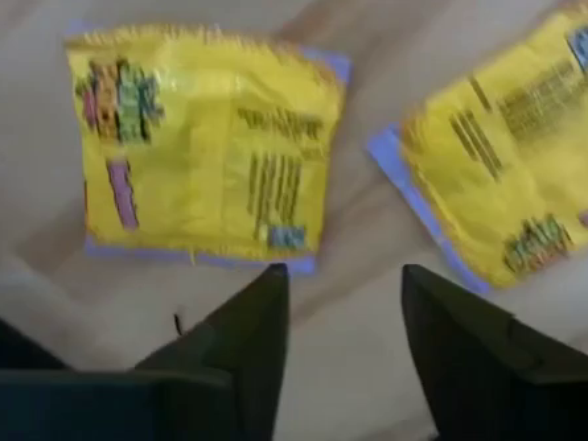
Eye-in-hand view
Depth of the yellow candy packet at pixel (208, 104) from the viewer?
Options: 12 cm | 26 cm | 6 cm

12 cm

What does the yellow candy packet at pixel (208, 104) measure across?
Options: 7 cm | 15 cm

7 cm

